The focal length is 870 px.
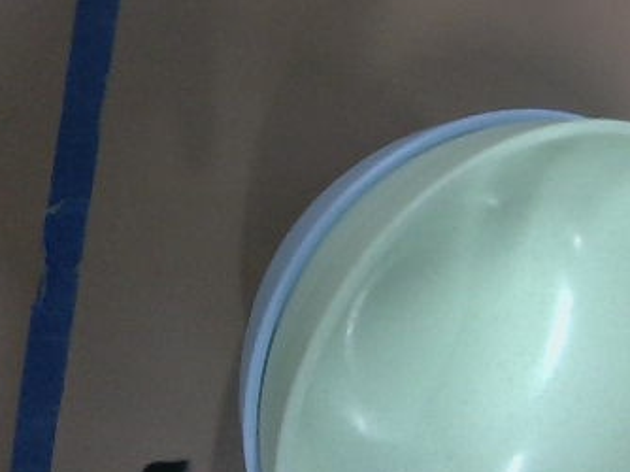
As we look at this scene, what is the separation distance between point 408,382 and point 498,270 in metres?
0.042

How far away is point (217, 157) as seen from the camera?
234mm

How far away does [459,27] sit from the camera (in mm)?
250

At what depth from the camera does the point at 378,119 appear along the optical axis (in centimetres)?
24.7

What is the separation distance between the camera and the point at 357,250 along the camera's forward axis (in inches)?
7.44

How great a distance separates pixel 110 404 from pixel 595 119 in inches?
5.70

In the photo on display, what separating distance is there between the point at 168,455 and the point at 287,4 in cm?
12.7

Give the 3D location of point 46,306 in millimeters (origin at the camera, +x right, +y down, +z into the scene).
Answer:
(-68, 18, 228)

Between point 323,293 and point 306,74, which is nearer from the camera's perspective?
point 323,293

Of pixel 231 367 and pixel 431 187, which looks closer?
pixel 431 187

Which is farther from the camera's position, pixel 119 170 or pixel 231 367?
pixel 231 367

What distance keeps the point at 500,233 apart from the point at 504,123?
4.1 cm

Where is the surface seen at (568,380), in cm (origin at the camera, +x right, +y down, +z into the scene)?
(7.6, 4.3, 26.3)

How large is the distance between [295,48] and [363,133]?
3.1 centimetres

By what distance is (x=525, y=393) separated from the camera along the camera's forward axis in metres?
0.266

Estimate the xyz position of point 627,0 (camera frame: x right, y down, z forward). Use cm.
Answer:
(9.9, -7.4, 26.8)

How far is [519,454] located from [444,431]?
0.023 m

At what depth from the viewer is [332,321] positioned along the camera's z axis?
0.186 metres

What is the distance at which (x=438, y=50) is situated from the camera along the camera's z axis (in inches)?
9.82

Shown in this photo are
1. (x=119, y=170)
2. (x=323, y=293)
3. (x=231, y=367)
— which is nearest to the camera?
(x=323, y=293)

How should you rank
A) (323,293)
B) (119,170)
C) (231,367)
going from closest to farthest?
(323,293), (119,170), (231,367)

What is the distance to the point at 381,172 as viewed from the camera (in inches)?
7.75

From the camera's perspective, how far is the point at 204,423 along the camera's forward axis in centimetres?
24.9
